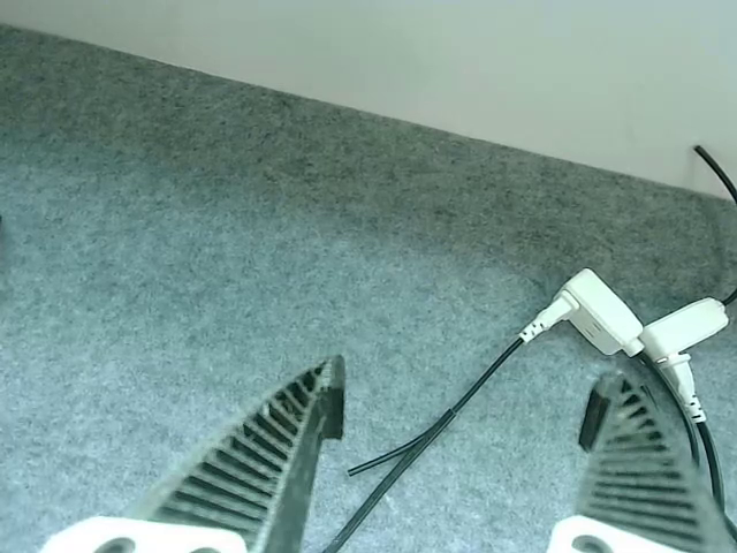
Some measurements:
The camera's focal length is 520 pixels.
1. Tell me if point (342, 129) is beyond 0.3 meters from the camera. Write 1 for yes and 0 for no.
1
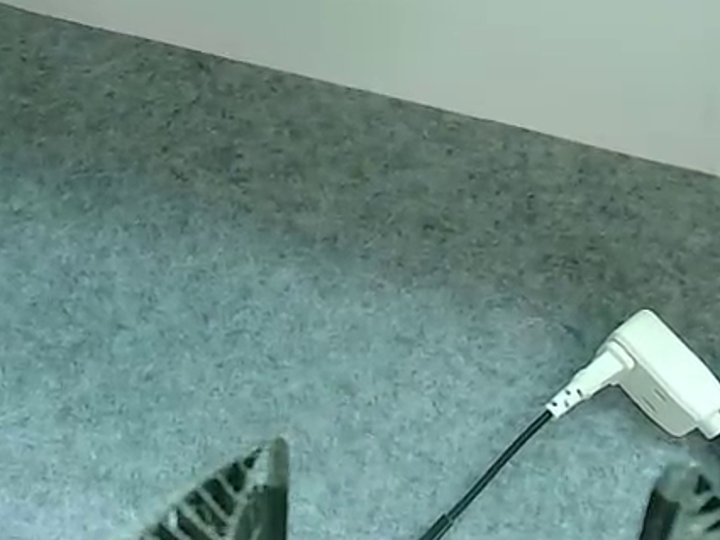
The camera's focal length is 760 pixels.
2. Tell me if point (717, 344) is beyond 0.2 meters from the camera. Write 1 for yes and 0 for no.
1
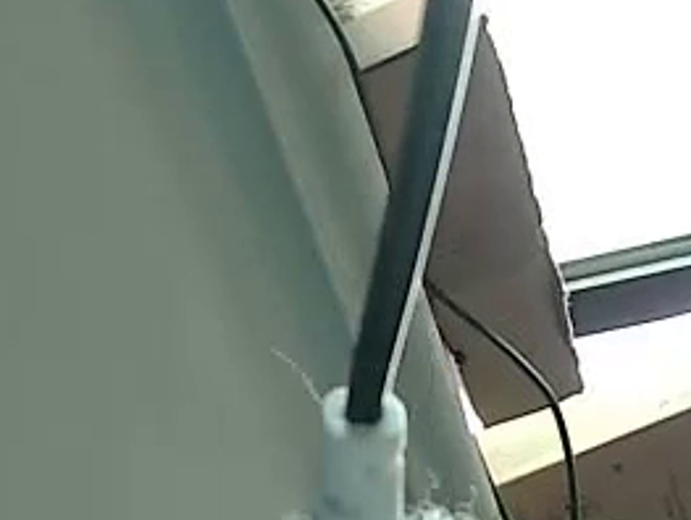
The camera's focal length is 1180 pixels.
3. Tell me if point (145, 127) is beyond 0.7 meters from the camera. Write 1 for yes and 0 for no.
0
